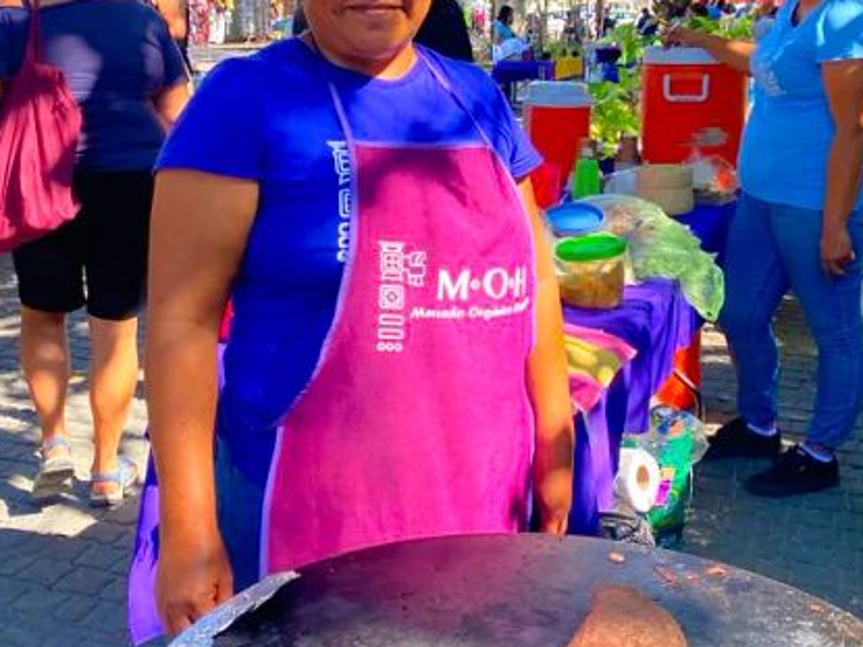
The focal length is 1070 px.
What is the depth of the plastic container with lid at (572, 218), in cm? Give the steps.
Edge pixels: (547, 221), (604, 213)
True size ~ 17.2 cm
Apparent size = sqrt((604 - 547)**2 + (221 - 213)**2) = 58 px
Depth = focal length * true size / apparent size = 1070 * 17.2 / 58 = 317.3 cm
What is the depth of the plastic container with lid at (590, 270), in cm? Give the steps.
Edge pixels: (590, 233), (590, 308)
True size ~ 20.8 cm
Apparent size = 308 - 233 = 75 px
Depth = focal length * true size / apparent size = 1070 * 20.8 / 75 = 296.7 cm
